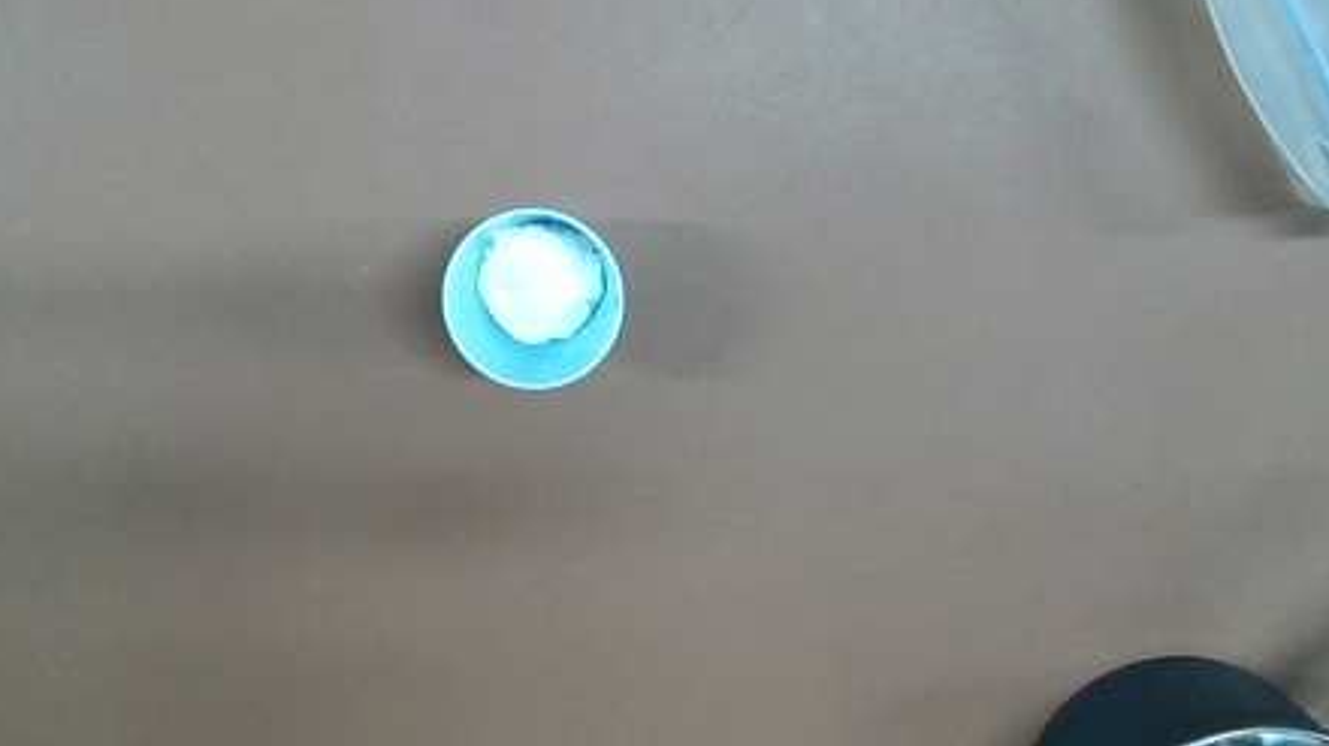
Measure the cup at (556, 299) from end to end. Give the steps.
True span ≈ 8.3 cm
Edges: (442, 299), (623, 299)
Span in pixels = 623 - 442 = 181 px
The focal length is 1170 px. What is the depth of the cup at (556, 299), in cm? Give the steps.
Depth = focal length × true span / span in pixels = 1170 × 8.3 / 181 = 53.7 cm
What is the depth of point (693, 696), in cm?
62.4
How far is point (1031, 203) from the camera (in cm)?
55.8
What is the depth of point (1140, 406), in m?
0.582
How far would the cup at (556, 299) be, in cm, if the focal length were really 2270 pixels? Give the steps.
Depth = focal length × true span / span in pixels = 2270 × 8.3 / 181 = 104.1 cm
